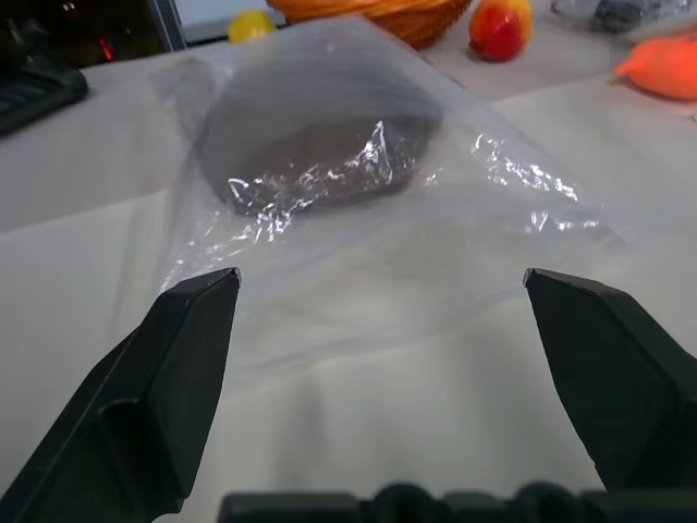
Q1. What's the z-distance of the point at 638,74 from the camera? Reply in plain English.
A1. The point at 638,74 appears at a camera distance of 38.4cm.

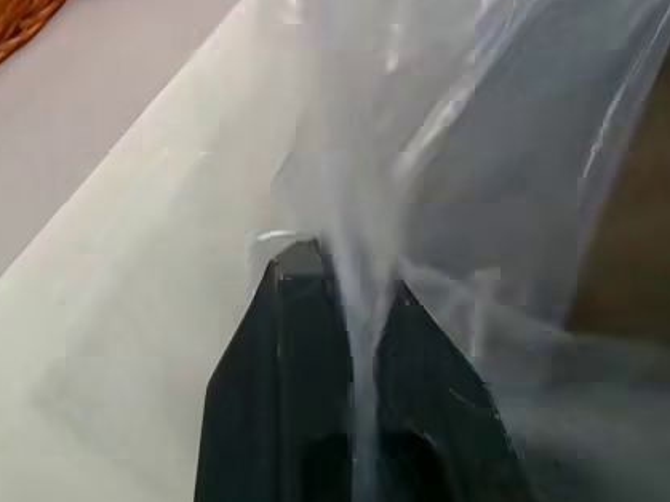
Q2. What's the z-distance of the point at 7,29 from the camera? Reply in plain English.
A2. The point at 7,29 appears at a camera distance of 34.8cm.

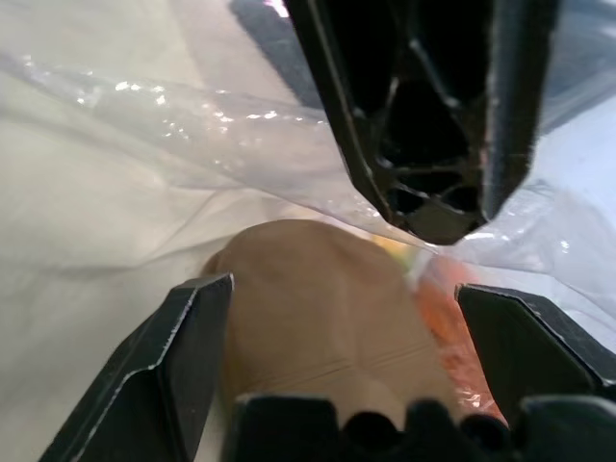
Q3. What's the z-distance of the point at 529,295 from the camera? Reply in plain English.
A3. The point at 529,295 appears at a camera distance of 7.9cm.

